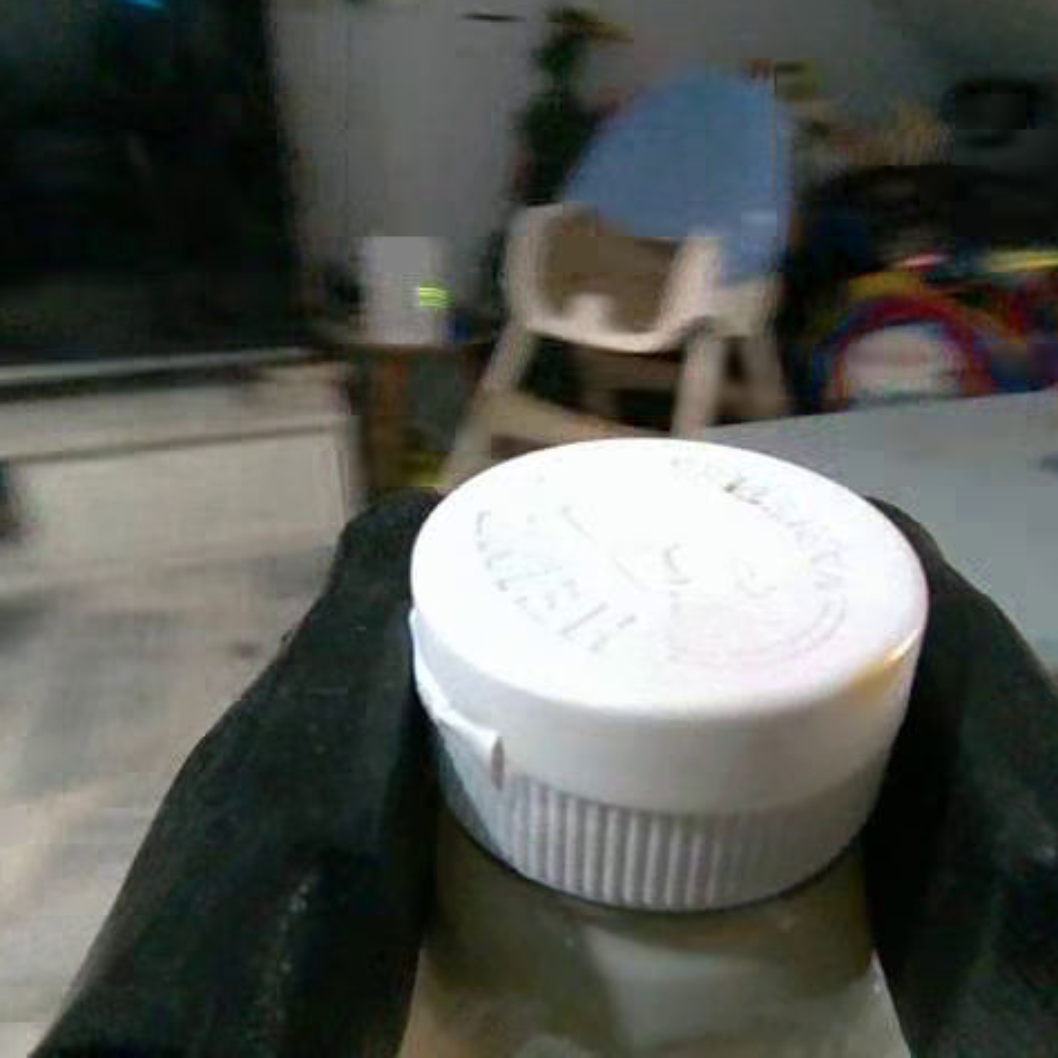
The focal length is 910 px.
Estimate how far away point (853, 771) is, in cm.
6.0
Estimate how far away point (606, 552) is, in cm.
6.5
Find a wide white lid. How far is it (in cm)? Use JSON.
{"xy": [664, 623], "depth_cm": 6.0}
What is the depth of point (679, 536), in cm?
6.7
